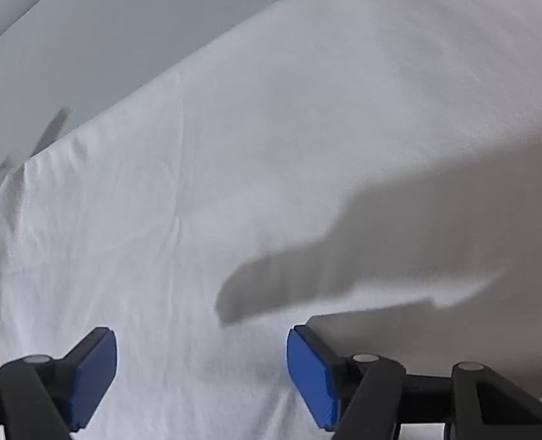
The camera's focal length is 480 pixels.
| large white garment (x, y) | column 324, row 138 |
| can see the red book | NO |
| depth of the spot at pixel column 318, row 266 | 19.7 cm |
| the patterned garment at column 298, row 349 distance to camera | not in the image |
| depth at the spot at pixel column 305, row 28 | 24.6 cm |
